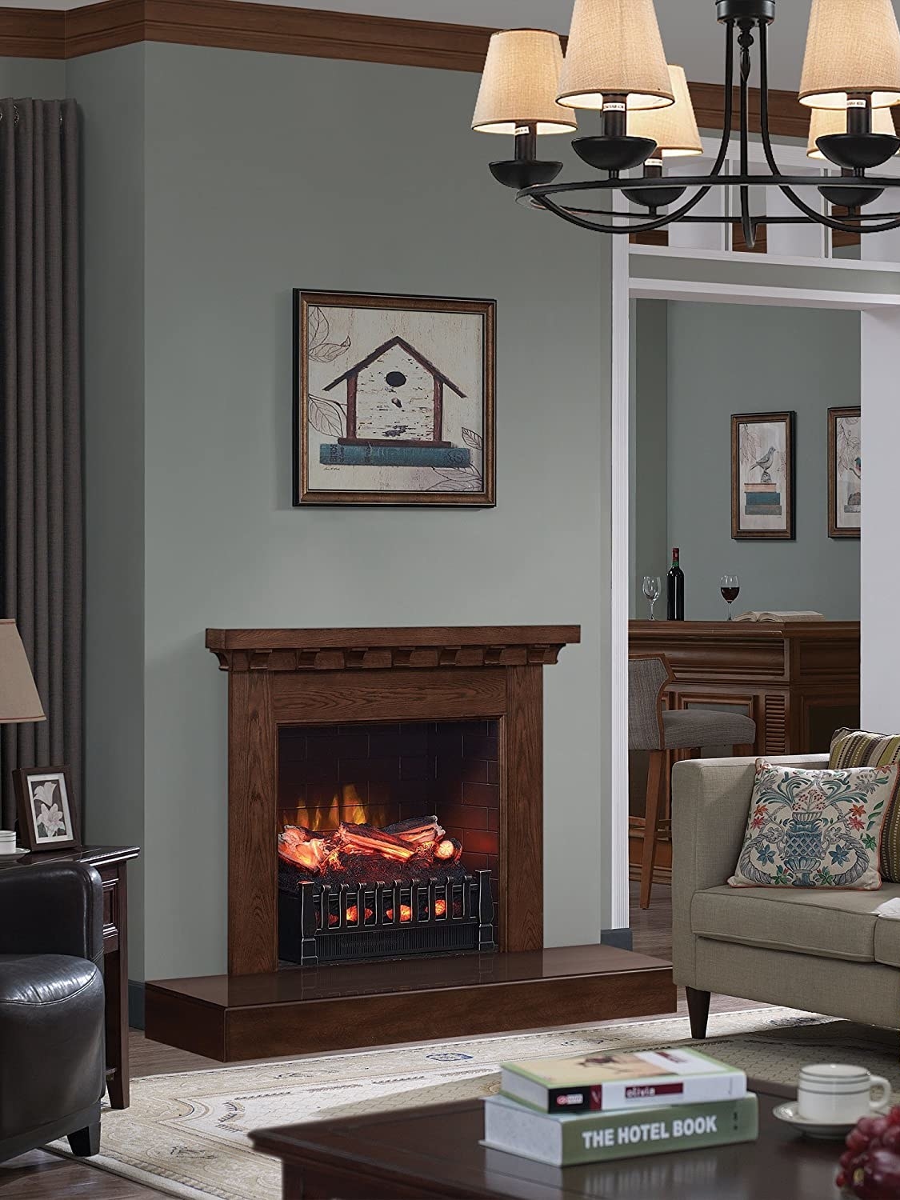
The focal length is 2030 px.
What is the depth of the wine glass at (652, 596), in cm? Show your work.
Edges: (651, 576), (651, 621)
Physical span ~ 20.4 cm
Span in the image = 621 - 576 = 45 px
Depth = focal length * physical span / span in the image = 2030 * 20.4 / 45 = 920.3 cm
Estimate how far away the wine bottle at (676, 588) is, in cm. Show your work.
Edges: (675, 547), (675, 621)
Physical span ~ 33.8 cm
Span in the image = 621 - 547 = 74 px
Depth = focal length * physical span / span in the image = 2030 * 33.8 / 74 = 927.2 cm
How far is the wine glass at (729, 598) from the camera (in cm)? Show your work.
Edges: (729, 575), (729, 621)
Physical span ~ 21.0 cm
Span in the image = 621 - 575 = 46 px
Depth = focal length * physical span / span in the image = 2030 * 21.0 / 46 = 926.7 cm
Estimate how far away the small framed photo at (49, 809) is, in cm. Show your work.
Edges: (41, 768), (50, 850)
Physical span ~ 20.2 cm
Span in the image = sqrt((50 - 41)**2 + (850 - 768)**2) = 82 px
Depth = focal length * physical span / span in the image = 2030 * 20.2 / 82 = 500.1 cm
